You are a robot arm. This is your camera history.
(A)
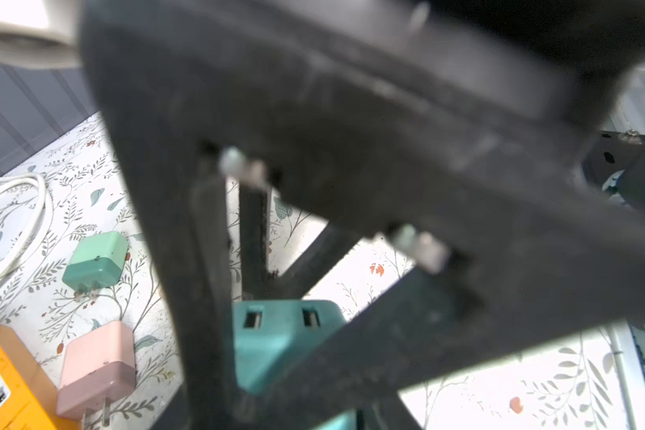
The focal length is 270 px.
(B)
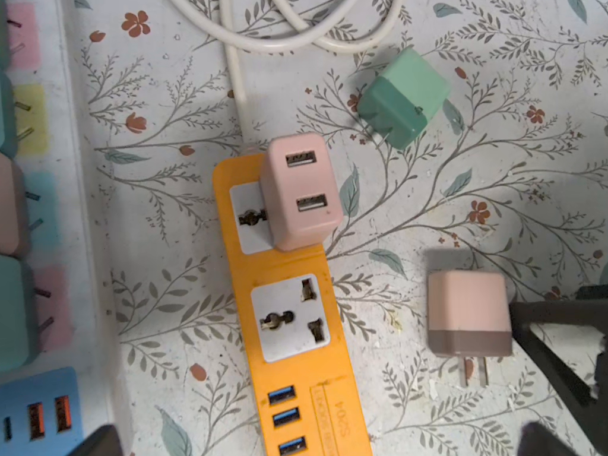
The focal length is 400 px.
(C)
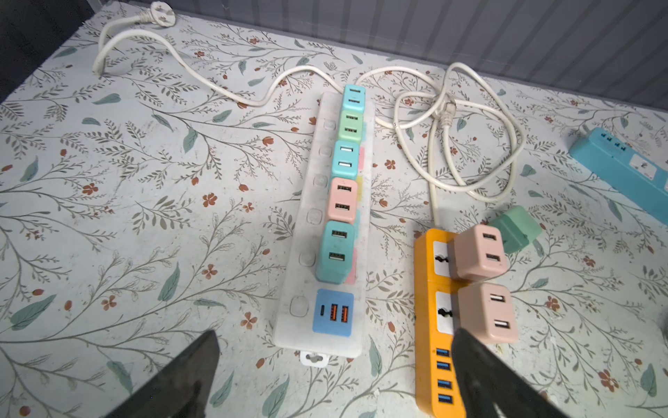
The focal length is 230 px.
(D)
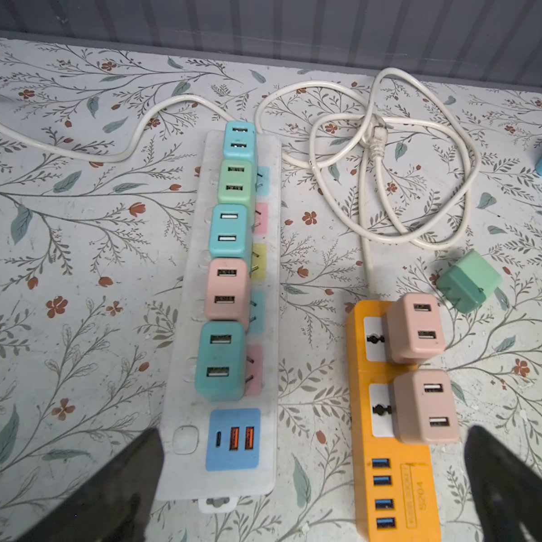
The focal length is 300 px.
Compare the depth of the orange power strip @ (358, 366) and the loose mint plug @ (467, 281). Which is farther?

the loose mint plug

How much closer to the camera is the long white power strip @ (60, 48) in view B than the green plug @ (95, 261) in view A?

44 mm

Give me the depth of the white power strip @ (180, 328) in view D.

229 mm

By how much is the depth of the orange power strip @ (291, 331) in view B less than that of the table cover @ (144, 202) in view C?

67 mm

